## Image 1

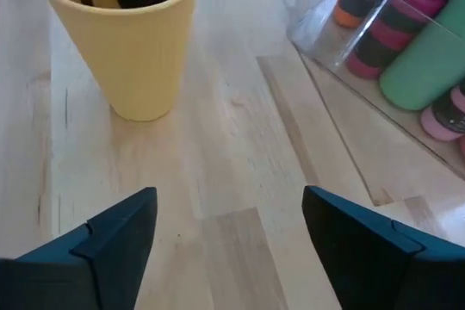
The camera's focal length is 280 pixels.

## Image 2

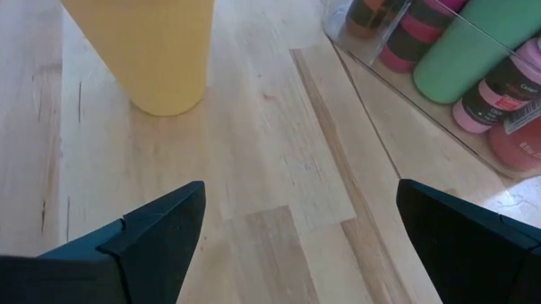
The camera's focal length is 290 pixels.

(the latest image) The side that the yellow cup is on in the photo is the left.
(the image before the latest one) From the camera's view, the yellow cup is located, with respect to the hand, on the left.
